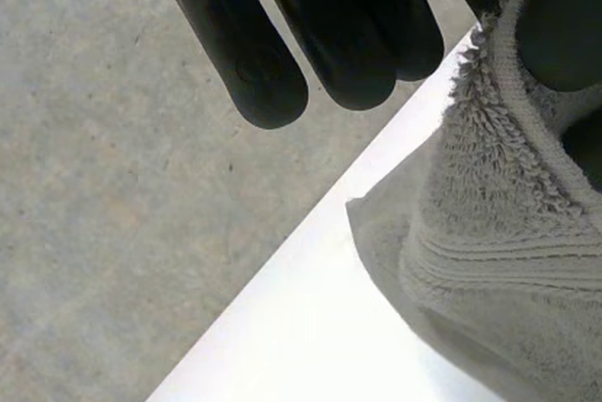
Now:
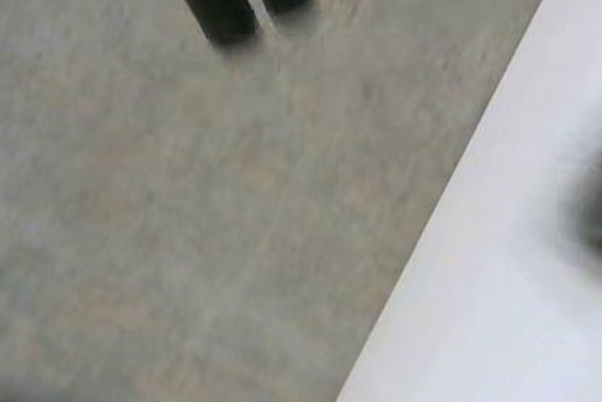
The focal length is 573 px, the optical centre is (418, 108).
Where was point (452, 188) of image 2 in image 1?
[277, 257]
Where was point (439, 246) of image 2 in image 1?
[255, 300]
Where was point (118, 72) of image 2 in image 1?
[27, 104]
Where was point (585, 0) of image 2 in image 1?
[401, 149]
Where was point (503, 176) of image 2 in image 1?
[313, 260]
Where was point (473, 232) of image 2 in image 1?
[281, 295]
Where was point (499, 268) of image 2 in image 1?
[289, 324]
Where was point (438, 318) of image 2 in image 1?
[239, 353]
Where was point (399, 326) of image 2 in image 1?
[206, 357]
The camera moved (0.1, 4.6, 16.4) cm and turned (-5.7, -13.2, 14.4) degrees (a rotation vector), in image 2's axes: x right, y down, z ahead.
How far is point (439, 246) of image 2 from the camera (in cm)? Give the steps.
In image 1: (255, 300)
Lens distortion: small
Without the rotation = (255, 300) rotated by (5.7, 13.2, -14.4) degrees = (435, 251)
Parallax in y = 251 - 246 = 5 px, too small to triangulate
Estimated depth ~ 42.9 cm
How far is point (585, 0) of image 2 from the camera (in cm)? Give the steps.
In image 1: (401, 149)
Lens distortion: small
Without the rotation = (401, 149) rotated by (5.7, 13.2, -14.4) degrees = (537, 79)
Parallax in y = 79 - 0 = 79 px
Pixels from centre = 79 - 108 = -29 px
Depth = (focal length * move down - pixels from centre * move ahead) / parallax = (573 * 4.6 - (-29) * 16.4) / 79 = (2635.8 - (-475.6)) / 79 = 3111.4 / 79 = 39.4 cm
